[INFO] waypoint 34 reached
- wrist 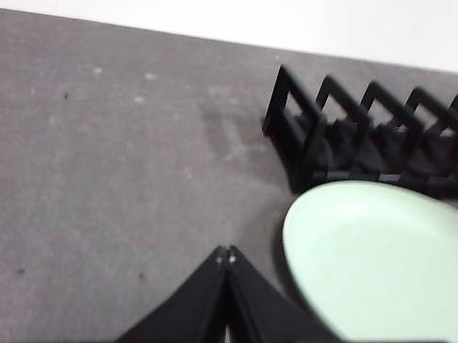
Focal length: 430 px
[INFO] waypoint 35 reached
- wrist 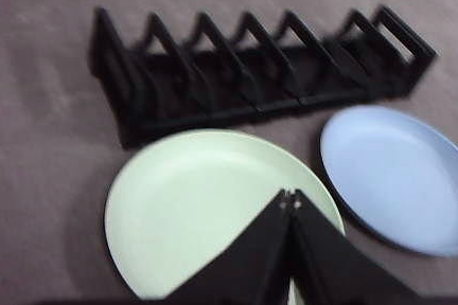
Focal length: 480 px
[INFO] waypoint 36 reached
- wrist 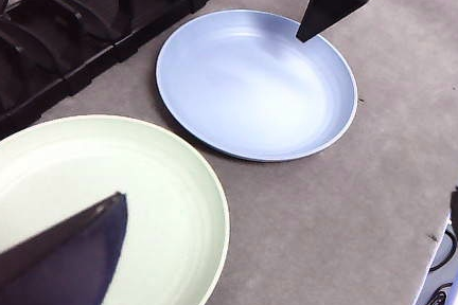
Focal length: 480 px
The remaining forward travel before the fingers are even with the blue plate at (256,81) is 36.3 centimeters.
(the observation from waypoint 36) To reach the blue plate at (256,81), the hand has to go left.
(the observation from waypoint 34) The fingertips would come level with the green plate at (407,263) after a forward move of 18.1 centimeters.
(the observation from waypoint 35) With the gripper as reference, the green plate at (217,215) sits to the left.
